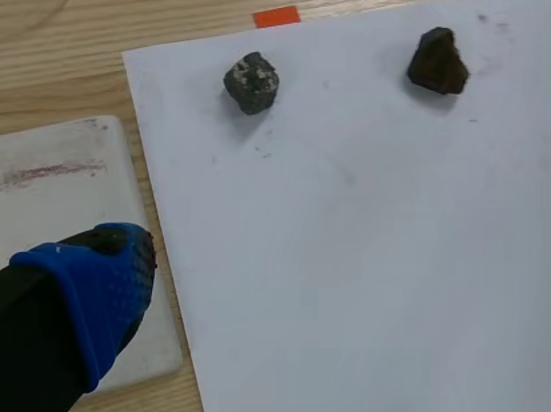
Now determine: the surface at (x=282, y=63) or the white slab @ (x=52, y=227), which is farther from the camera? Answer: It would be the surface at (x=282, y=63).
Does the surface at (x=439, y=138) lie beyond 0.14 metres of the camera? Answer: yep
